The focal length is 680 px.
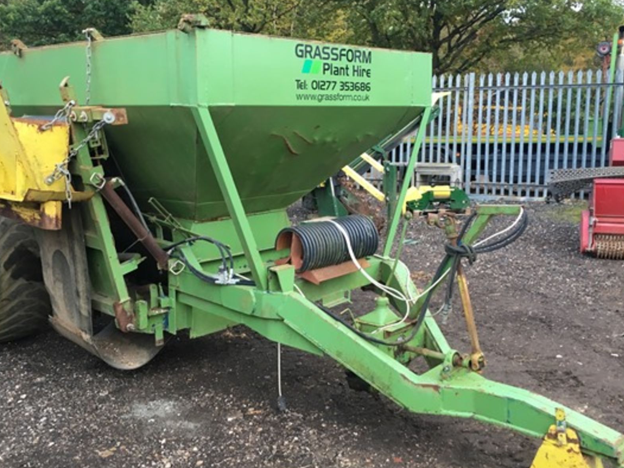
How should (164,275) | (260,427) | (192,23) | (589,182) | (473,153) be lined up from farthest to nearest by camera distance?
(473,153) > (589,182) > (164,275) > (260,427) > (192,23)

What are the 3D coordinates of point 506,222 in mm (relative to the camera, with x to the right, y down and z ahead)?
(2589, -154, 9097)

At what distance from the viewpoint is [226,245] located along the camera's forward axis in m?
4.05

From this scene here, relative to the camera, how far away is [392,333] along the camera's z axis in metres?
3.52

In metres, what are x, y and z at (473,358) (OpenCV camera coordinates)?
(0.73, 0.57, 3.11)

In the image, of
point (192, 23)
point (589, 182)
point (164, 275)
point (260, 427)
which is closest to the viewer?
point (192, 23)

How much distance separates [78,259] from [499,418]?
239 cm

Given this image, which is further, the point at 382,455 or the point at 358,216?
the point at 358,216

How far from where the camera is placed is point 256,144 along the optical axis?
3.55m

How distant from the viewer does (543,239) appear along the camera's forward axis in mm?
7979

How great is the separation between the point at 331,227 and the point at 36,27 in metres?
23.8

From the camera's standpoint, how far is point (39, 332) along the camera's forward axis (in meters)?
4.79

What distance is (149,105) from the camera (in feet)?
10.6

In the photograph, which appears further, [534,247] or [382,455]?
[534,247]

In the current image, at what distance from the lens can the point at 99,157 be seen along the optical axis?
11.5ft

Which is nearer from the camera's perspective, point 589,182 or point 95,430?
point 95,430

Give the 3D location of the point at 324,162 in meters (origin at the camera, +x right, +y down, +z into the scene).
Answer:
(0.08, -0.44, 4.22)

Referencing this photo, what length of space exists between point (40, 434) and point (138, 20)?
1867 centimetres

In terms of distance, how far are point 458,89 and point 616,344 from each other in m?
7.59

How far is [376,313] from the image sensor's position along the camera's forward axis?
3526 mm

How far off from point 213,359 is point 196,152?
63.4 inches

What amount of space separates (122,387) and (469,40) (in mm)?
14386

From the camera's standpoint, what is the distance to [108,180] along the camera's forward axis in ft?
11.5
